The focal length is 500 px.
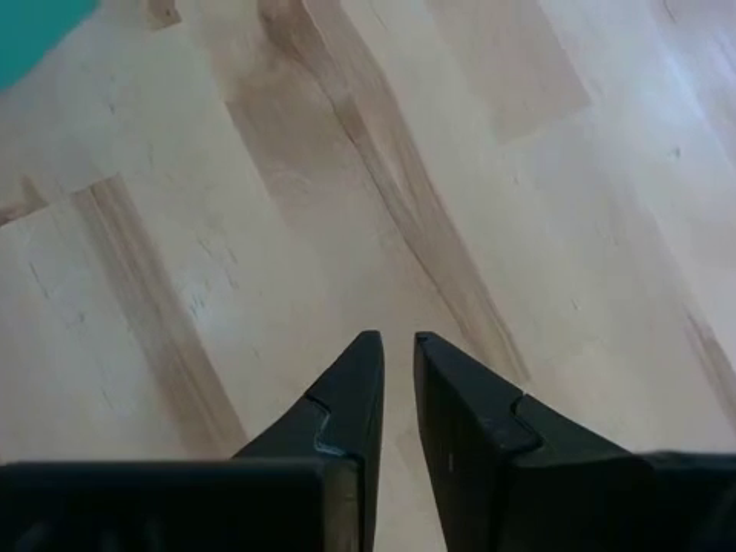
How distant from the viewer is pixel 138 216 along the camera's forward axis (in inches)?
6.86

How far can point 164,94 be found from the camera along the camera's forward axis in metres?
0.180

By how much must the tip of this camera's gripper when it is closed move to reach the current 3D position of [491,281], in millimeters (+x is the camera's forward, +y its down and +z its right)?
(79, -16, 37)

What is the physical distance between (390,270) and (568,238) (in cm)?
7.1

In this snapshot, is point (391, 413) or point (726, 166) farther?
point (726, 166)

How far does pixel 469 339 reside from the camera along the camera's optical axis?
0.185 metres

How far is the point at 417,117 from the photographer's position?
19.1 centimetres

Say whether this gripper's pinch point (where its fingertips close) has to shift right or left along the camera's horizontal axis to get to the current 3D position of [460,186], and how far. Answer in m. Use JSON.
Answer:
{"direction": "right", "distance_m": 0.026}

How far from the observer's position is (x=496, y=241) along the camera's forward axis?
190 millimetres

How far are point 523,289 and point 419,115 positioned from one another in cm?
7.7

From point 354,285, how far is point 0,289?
12.1 centimetres

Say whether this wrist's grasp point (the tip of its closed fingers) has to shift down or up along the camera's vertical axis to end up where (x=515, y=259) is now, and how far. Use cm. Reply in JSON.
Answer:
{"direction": "up", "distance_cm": 2.4}

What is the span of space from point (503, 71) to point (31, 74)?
0.176m

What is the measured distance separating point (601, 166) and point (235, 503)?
202 millimetres

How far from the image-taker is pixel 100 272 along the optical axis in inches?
6.71

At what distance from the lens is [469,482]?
77 mm

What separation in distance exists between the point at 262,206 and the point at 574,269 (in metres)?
0.120

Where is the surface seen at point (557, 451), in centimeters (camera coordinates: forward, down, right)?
(6.1, 2.1, 2.3)

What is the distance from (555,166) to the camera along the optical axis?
0.196 meters

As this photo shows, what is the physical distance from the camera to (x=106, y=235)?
172 millimetres

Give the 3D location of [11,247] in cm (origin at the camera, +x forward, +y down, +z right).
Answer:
(16.7, -1.0, -12.2)

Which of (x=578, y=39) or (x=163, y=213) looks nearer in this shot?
(x=163, y=213)

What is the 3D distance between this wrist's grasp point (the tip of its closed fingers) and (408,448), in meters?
0.081

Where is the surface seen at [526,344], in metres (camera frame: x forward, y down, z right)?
(0.187, 0.025, 0.059)

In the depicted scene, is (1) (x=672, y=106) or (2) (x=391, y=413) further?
(1) (x=672, y=106)
